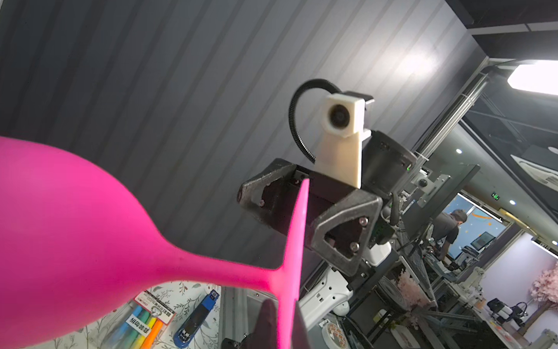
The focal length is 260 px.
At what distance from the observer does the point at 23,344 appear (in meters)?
0.082

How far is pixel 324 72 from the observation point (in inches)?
25.50

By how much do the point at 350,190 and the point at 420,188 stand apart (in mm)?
655

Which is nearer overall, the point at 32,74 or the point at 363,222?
the point at 363,222

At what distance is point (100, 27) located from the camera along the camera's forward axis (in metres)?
0.542

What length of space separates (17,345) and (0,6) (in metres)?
0.733

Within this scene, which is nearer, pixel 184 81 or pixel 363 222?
pixel 363 222

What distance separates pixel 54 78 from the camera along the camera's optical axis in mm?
566

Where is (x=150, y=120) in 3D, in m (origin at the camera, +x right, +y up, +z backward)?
(-0.312, 0.124, -0.629)

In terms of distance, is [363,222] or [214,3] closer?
[363,222]

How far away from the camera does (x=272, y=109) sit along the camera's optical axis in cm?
66.5

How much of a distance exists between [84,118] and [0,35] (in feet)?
0.668

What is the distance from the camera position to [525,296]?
2.899m

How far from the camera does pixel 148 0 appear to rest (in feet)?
1.760

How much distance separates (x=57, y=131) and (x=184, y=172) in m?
0.298

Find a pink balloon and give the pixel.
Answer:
(6, 242)

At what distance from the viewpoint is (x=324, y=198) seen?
24.9 cm

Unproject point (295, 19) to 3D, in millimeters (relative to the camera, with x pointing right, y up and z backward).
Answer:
(38, 337, -591)
